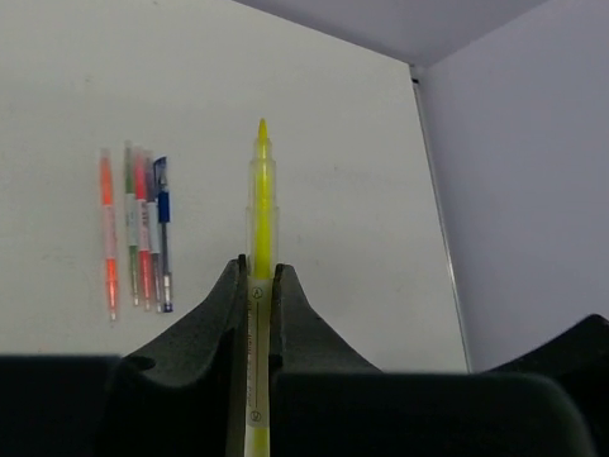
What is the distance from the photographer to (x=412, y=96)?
2.636 feet

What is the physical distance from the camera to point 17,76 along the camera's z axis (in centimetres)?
40.7

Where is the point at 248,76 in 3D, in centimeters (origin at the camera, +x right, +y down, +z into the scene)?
(-6.6, -18.0, 58.0)

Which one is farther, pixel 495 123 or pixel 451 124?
pixel 451 124

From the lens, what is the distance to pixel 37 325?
380mm

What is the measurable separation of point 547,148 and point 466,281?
0.238 m

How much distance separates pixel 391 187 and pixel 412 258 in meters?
0.105

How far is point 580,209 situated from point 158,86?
1.868 ft

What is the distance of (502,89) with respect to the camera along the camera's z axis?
2.509 feet

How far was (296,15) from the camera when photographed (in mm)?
657

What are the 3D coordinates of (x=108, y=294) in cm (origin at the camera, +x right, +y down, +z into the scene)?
(-16.9, 5.7, 42.1)

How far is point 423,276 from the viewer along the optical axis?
718mm

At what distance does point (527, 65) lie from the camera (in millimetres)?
736

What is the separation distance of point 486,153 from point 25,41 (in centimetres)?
64.6

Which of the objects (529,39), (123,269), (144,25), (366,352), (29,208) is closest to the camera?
(29,208)

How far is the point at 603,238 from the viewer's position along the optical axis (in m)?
0.664

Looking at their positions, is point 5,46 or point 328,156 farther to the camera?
point 328,156

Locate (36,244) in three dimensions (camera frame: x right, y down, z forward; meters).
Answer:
(-0.218, 0.013, 0.392)

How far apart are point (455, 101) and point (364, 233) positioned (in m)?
0.325

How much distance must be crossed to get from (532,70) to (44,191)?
67.2cm

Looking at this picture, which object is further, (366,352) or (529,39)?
(529,39)

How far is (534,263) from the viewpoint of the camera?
0.730 m

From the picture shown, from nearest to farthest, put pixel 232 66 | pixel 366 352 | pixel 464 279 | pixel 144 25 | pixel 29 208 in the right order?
pixel 29 208, pixel 144 25, pixel 232 66, pixel 366 352, pixel 464 279
